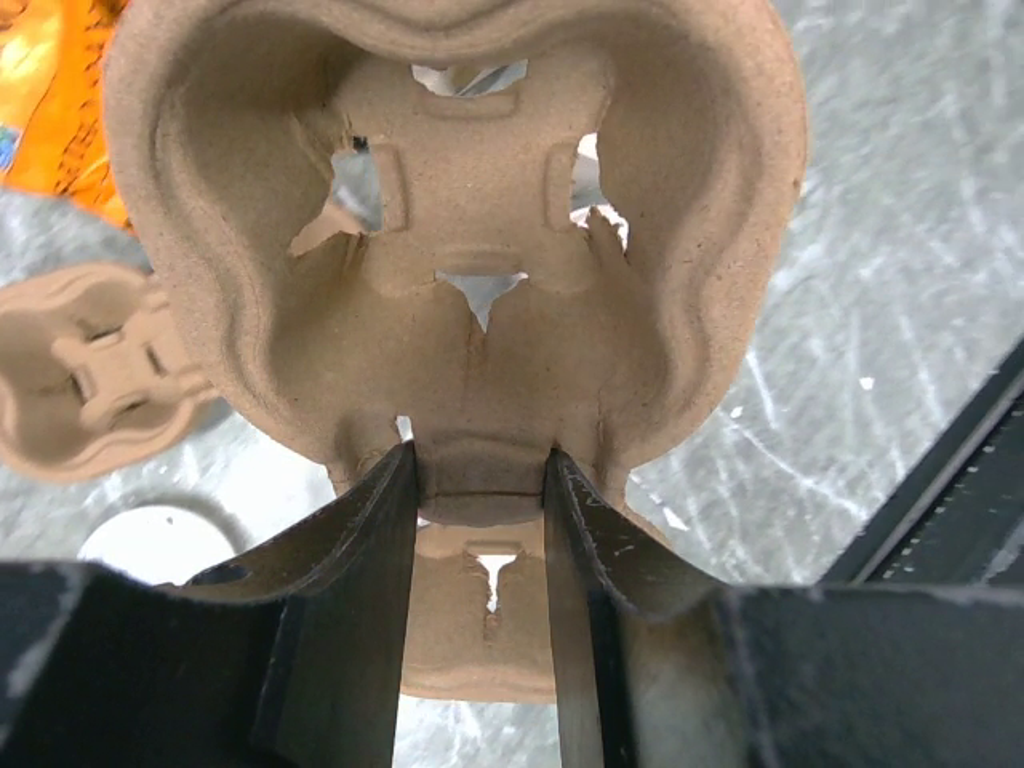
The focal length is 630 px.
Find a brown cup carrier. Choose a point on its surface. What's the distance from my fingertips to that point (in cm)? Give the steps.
Where the fingertips would meet: pixel (484, 462), depth ≈ 14.9 cm
Brown cup carrier: pixel (101, 384), depth ≈ 35.3 cm
Forward = object depth − fingertip depth = 35.3 − 14.9 = 20.4 cm
Right of the fingertips ≈ -22.7 cm
Down from the fingertips ≈ -2.0 cm
Distance = √(forward² + right² + down²) = √(20.4² + (-22.7)² + (-2.0)²) = 30.6 cm
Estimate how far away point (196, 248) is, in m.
0.101
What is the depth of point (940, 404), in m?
0.470
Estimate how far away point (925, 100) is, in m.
0.465
